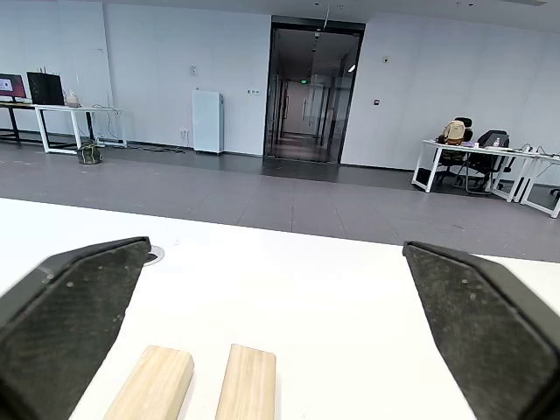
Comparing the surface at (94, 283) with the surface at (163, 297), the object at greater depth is the surface at (163, 297).
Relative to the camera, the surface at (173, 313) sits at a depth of 257 millimetres.
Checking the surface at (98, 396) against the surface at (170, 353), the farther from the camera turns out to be the surface at (170, 353).
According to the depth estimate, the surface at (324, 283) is 328 millimetres from the camera.
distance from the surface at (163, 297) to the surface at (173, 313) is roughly 30 millimetres
